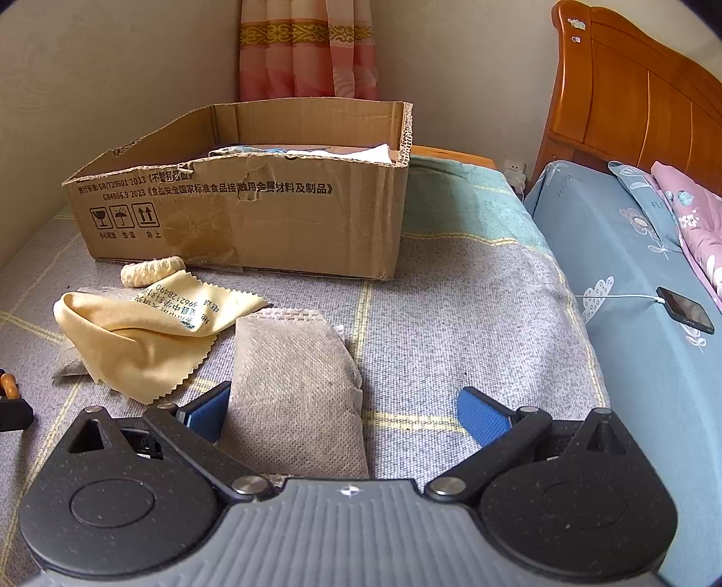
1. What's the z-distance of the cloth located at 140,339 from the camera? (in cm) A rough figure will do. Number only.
15
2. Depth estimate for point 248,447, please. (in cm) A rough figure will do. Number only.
11
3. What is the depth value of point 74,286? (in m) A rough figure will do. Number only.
0.20
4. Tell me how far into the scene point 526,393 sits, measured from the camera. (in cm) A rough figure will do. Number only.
15
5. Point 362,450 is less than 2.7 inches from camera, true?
No
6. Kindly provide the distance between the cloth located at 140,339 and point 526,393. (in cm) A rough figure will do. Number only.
20
